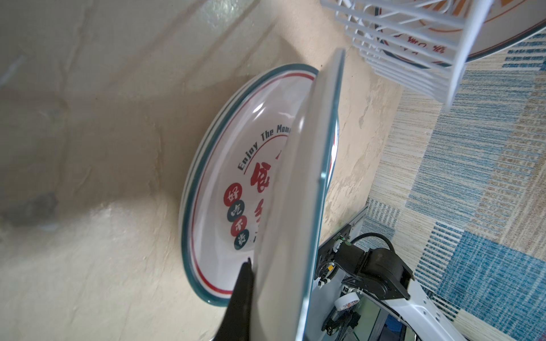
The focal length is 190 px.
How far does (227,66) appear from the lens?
0.424 ft

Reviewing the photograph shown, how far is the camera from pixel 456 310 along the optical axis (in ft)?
1.868

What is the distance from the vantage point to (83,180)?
9.2 cm

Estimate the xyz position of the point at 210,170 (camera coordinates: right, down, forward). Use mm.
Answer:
(-30, 3, 111)

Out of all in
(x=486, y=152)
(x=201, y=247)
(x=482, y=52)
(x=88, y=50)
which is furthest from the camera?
(x=486, y=152)

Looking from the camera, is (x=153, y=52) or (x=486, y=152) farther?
(x=486, y=152)

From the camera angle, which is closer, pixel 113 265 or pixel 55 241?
pixel 55 241

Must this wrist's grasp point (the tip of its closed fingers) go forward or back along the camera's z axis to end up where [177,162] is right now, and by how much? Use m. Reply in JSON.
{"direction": "forward", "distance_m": 0.029}

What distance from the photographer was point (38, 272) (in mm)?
90

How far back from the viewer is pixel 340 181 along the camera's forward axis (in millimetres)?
381

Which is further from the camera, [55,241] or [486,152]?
[486,152]

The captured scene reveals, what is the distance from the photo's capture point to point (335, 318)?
76.1cm

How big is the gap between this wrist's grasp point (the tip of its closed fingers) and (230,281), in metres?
0.082

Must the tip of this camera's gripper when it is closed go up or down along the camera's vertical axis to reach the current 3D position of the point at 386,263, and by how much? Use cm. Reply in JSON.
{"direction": "down", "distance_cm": 13.3}

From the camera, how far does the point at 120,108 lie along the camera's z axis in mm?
94

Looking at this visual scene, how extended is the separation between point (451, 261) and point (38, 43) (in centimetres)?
87.4

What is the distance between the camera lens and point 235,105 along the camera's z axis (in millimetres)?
106

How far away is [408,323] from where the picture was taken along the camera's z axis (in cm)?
37.6

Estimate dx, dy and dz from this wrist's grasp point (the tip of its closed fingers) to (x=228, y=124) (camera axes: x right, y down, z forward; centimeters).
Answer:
(-1.8, -7.2, 1.1)

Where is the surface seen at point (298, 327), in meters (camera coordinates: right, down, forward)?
(0.011, 0.045, 0.057)

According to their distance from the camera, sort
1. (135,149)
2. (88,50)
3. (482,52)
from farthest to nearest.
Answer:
1. (482,52)
2. (135,149)
3. (88,50)

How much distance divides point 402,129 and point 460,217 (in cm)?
28.5

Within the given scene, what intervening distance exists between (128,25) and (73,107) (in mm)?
43

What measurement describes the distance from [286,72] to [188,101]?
66mm

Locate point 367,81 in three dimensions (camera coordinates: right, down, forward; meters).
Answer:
(0.182, -0.134, 0.330)
